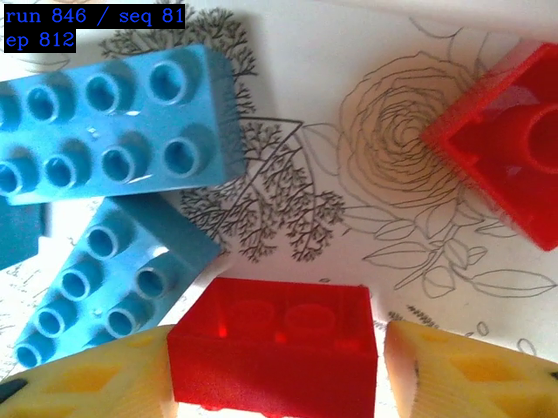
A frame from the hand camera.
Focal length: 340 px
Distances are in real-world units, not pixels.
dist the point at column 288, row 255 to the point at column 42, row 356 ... 3 inches
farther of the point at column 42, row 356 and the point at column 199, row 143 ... the point at column 42, row 356
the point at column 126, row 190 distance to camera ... 3 inches
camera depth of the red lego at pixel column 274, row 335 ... 3 inches
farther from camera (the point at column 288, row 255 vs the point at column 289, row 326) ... the point at column 288, row 255
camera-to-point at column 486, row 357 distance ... 3 inches
